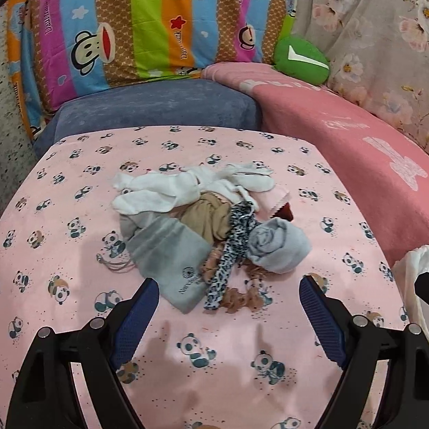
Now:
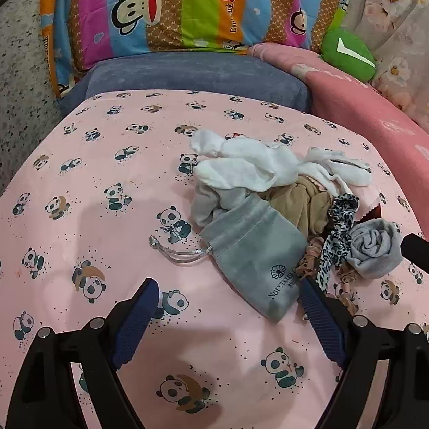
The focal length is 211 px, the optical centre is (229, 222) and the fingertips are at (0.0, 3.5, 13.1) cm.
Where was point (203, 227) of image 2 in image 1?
[127, 243]
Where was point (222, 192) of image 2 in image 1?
[132, 216]
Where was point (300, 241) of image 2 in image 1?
[204, 246]
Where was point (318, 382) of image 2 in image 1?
[232, 365]
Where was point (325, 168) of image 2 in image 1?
[232, 181]
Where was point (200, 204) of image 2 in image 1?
[125, 227]
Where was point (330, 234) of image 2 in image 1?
[229, 238]
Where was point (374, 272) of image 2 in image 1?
[276, 266]
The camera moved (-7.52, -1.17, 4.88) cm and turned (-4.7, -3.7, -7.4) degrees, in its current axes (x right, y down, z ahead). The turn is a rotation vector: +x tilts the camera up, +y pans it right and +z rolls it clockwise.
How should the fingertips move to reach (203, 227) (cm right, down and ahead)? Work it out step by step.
In image 1: (127, 243)
Lens distortion: too large to triangulate
Depth by eye ~ 17.4 cm
Right of the camera = (x - centre x) * depth / focal length = (203 - 229) * 17.4 / 211 = -2.1 cm
Down from the camera = (y - centre y) * depth / focal length = (227 - 222) * 17.4 / 211 = 0.4 cm
From the fingertips = (right, down, depth) - fingertips = (-2.1, 0.4, 17.4) - (0.0, 3.5, 13.1) = (-2.1, -3.1, 4.3) cm
Between the fingers? no
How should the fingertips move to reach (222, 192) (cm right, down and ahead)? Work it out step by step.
In image 1: (132, 216)
Lens distortion: too large to triangulate
Depth by eye ~ 14.8 cm
Right of the camera = (x - centre x) * depth / focal length = (222 - 229) * 14.8 / 211 = -0.5 cm
Down from the camera = (y - centre y) * depth / focal length = (192 - 222) * 14.8 / 211 = -2.1 cm
From the fingertips = (right, down, depth) - fingertips = (-0.5, -2.1, 14.8) - (0.0, 3.5, 13.1) = (-0.5, -5.6, 1.7) cm
Between the fingers? no
